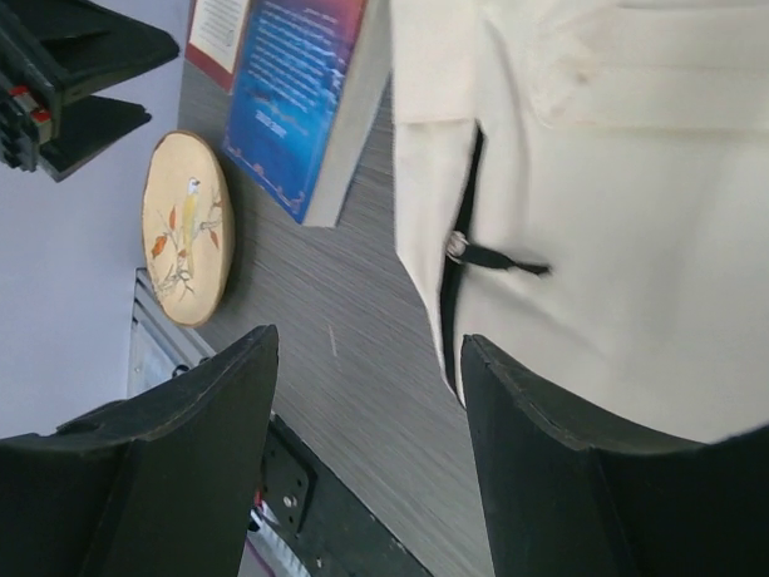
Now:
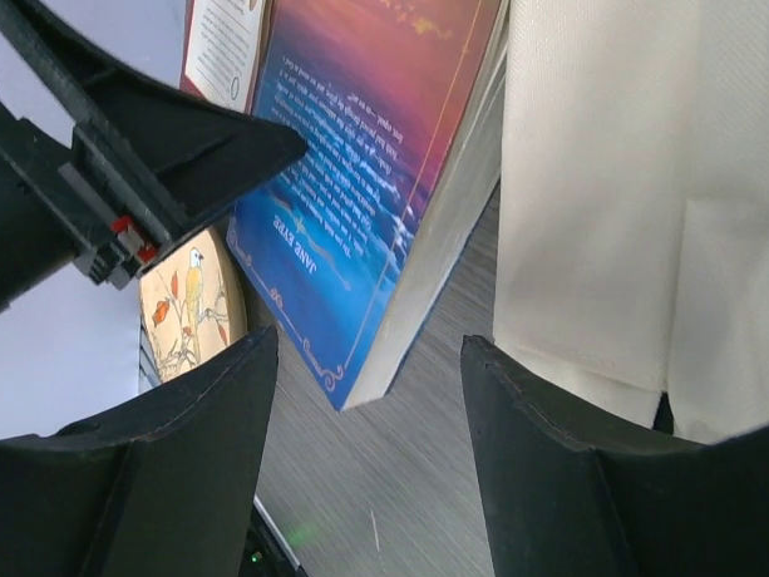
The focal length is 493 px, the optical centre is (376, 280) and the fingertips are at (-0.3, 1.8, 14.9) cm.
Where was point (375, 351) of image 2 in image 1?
[325, 172]
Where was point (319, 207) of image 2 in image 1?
[286, 90]
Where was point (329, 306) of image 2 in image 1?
[294, 154]
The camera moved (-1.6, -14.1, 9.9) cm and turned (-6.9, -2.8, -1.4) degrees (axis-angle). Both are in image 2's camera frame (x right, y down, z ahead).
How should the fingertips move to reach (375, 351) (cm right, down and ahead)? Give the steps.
In image 1: (325, 172)
Lens distortion: small
Without the rotation = (325, 172) rotated by (6.9, 2.8, 1.4) degrees = (351, 107)
Shift in y = 107 - 351 = -244 px
Pixels from centre = 107 - 280 = -173 px
Depth = (focal length × move down - pixels from centre × move ahead) / shift = (493 × (-14.1) - (-173) × 9.9) / (-244) = (-6951.3 - (-1712.7)) / (-244) = -5238.6 / (-244) = 21.5 cm
Right of the camera = (x - centre x) × depth / focal length = (375 - 376) × 21.5 / 493 = 0.0 cm
Down from the camera = (y - centre y) × depth / focal length = (351 - 280) × 21.5 / 493 = 3.1 cm
Offset = (right, down, depth) - fingertips = (0.0, 3.1, 21.5) - (-0.3, 1.8, 14.9) = (0.3, 1.3, 6.6) cm
Between the fingers? no
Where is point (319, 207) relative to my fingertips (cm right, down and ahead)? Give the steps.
In image 1: (286, 90)
Lens distortion: small
Without the rotation = (286, 90) rotated by (6.9, 2.8, 1.4) degrees = (312, 18)
Shift in y = 18 - 207 = -189 px
Pixels from centre = 18 - 280 = -262 px
Depth = (focal length × move down - pixels from centre × move ahead) / shift = (493 × (-14.1) - (-262) × 9.9) / (-189) = (-6951.3 - (-2593.8)) / (-189) = -4357.5 / (-189) = 23.1 cm
Right of the camera = (x - centre x) × depth / focal length = (319 - 376) × 23.1 / 493 = -2.7 cm
Down from the camera = (y - centre y) × depth / focal length = (207 - 280) × 23.1 / 493 = -3.4 cm
Offset = (right, down, depth) - fingertips = (-2.7, -3.4, 23.1) - (-0.3, 1.8, 14.9) = (-2.4, -5.2, 8.2) cm
Between the fingers? no
